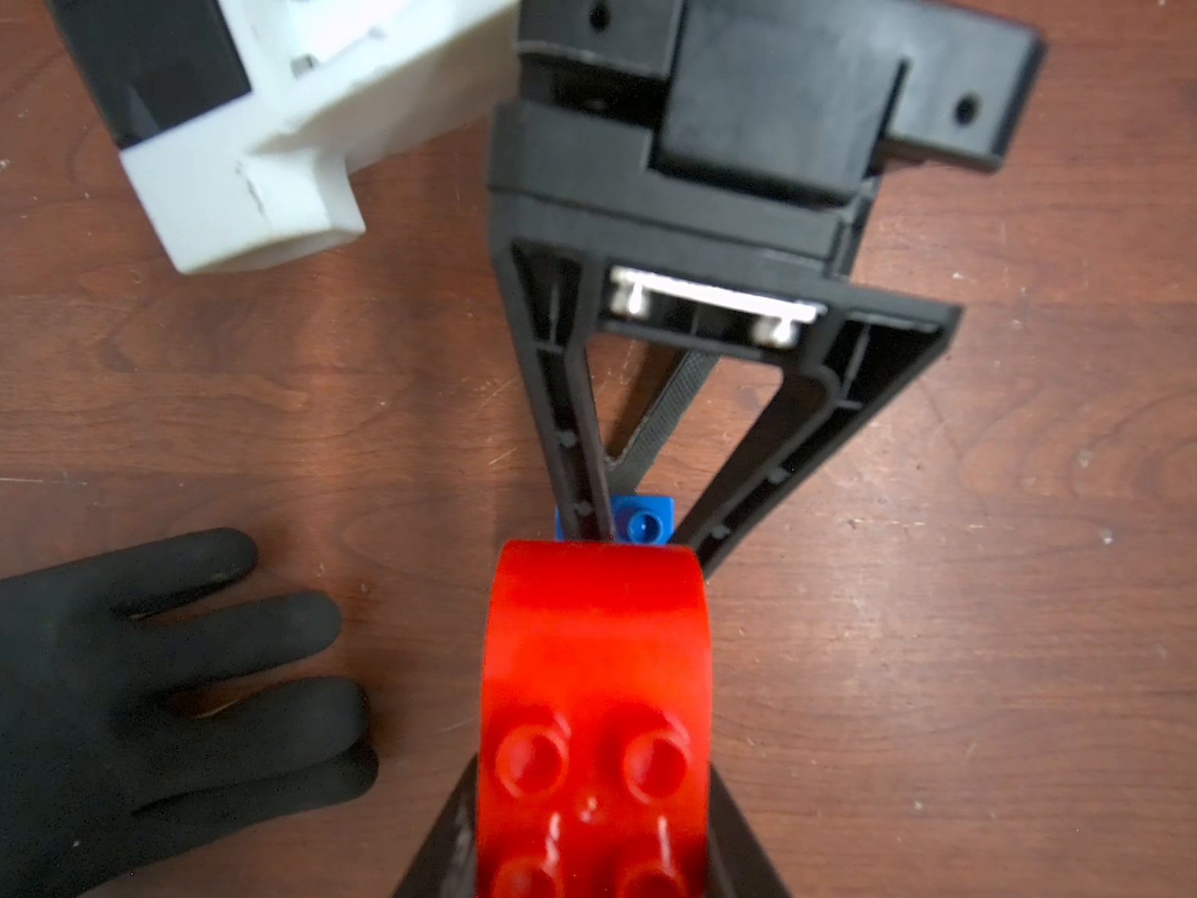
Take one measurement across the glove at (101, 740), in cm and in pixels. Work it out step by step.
True size: about 9.6 cm
Edges: (58, 565), (133, 869)
Size in the image = sqrt((133 - 58)^2 + (869 - 565)^2) = 313 px
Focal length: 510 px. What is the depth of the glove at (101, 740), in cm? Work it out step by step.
Distance = focal length * true size / size in the image = 510 * 9.6 / 313 = 15.6 cm
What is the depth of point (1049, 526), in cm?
17.3
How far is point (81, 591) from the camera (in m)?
0.17
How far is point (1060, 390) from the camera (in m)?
0.17
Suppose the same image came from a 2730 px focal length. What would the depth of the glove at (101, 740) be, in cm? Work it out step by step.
Distance = focal length * true size / size in the image = 2730 * 9.6 / 313 = 83.7 cm
